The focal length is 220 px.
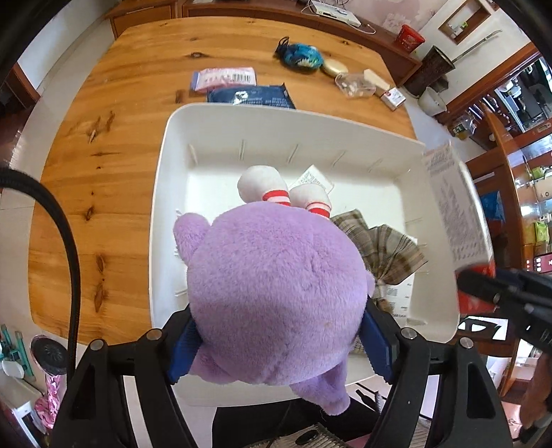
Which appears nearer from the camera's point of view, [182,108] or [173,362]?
[173,362]

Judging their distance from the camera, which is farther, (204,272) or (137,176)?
(137,176)

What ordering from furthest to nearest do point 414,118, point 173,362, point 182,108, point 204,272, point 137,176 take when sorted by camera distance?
point 414,118, point 137,176, point 182,108, point 204,272, point 173,362

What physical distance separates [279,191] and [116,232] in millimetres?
189

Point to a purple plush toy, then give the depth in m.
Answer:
(278, 297), 0.077 m

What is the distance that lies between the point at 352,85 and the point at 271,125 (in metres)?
0.223

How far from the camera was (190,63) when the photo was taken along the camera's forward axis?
0.257 metres

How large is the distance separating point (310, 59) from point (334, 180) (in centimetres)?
21.0

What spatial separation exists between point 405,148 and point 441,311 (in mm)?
194

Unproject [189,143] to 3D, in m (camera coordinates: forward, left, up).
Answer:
(0.191, 0.084, 0.079)

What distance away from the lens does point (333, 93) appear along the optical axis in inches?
11.66

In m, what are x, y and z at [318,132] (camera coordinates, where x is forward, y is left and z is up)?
(0.198, -0.042, 0.090)

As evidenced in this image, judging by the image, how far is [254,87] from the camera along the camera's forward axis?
0.232 meters

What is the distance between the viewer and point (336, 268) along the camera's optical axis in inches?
3.39

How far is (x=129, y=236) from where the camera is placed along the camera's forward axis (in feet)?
0.638

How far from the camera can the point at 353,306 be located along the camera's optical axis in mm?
83

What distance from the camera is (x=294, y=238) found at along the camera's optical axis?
0.089 metres

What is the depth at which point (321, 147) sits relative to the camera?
221 mm
